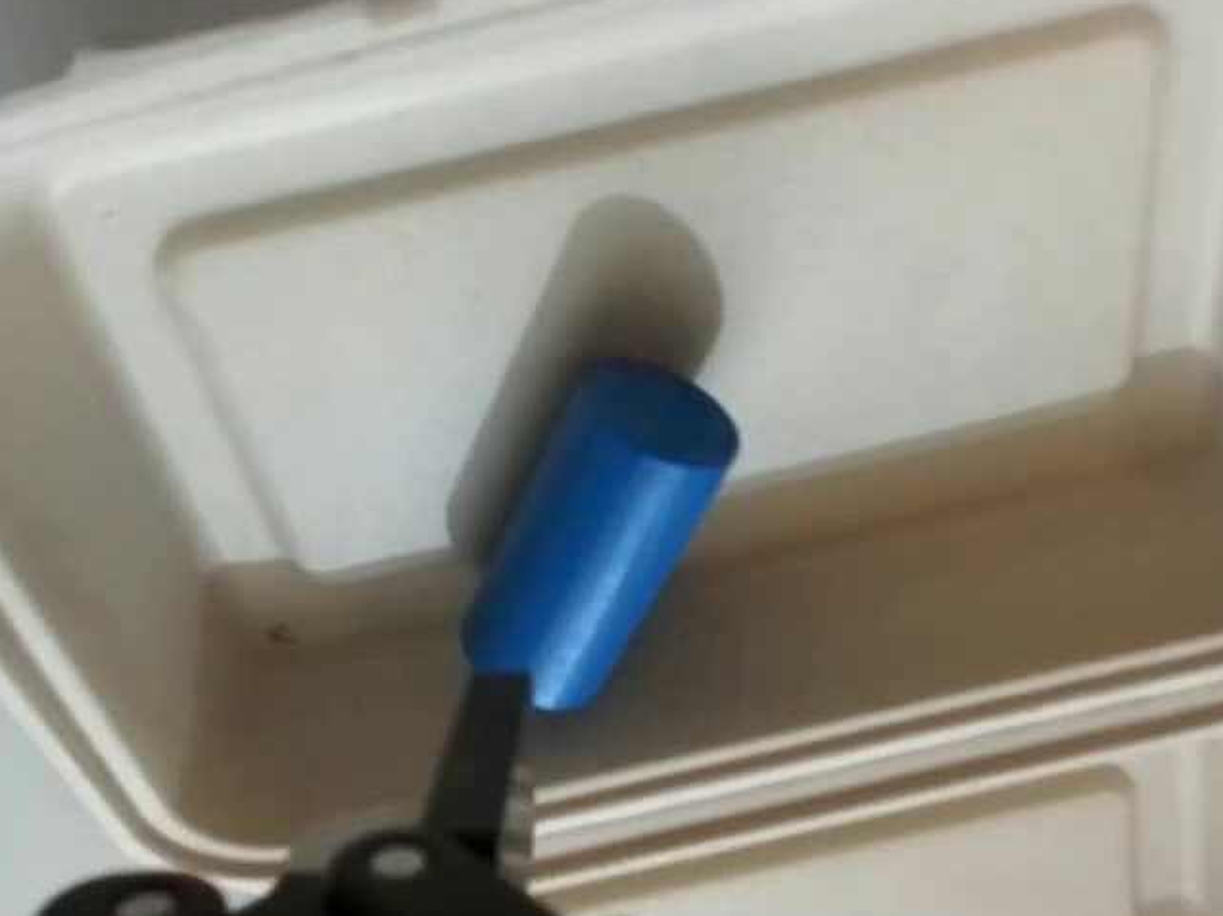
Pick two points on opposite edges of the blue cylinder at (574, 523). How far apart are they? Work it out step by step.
True size ≈ 2.9 cm
Edge pixels: (523, 497), (668, 572)
Size in pixels = √((668 - 523)² + (572 - 497)²) = 163 px
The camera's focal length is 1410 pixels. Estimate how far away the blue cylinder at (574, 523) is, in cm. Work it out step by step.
Depth = focal length × true size / size in pixels = 1410 × 2.9 / 163 = 25.1 cm
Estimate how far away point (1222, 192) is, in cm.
24.9
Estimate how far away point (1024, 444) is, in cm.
27.9
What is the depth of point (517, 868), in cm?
13.3
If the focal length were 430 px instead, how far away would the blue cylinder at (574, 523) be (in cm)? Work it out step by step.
Depth = focal length × true size / size in pixels = 430 × 2.9 / 163 = 7.7 cm
